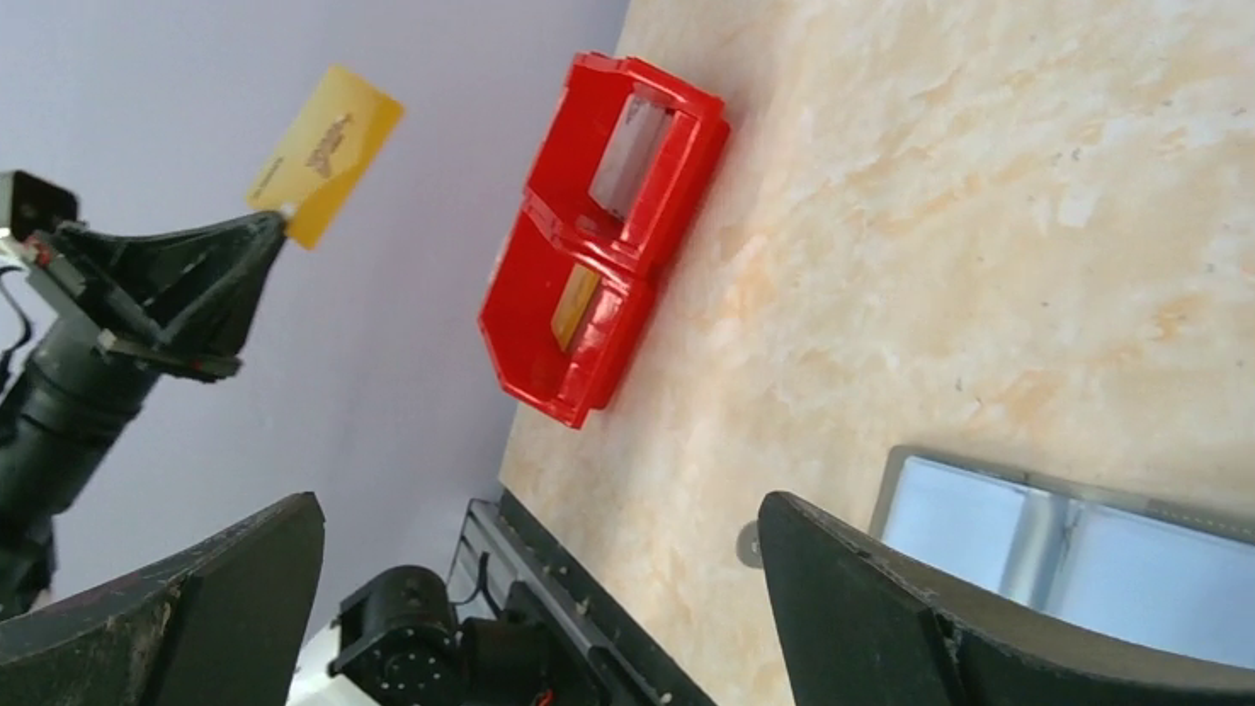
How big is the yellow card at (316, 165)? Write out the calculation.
Real size ≈ 7.5 cm
Edge pixels: (285, 212), (370, 85)
Apparent size = √((370 − 285)² + (212 − 85)²) = 153 px
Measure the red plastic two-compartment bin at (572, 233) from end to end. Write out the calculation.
Real size ≈ 24.5 cm
Edge pixels: (529, 402), (661, 72)
Apparent size = √((661 − 529)² + (402 − 72)²) = 355 px
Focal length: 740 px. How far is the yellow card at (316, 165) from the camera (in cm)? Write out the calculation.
Distance = focal length × real size ÷ apparent size = 740 × 7.5 ÷ 153 = 36.3 cm
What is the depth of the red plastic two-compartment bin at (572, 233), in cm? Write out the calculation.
Distance = focal length × real size ÷ apparent size = 740 × 24.5 ÷ 355 = 51.1 cm
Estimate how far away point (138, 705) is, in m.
0.08
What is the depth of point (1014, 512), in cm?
23.4
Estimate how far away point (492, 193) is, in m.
0.79
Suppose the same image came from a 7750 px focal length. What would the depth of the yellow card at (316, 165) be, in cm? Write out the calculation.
Distance = focal length × real size ÷ apparent size = 7750 × 7.5 ÷ 153 = 379.9 cm
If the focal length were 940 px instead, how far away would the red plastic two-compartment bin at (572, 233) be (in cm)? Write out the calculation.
Distance = focal length × real size ÷ apparent size = 940 × 24.5 ÷ 355 = 64.9 cm
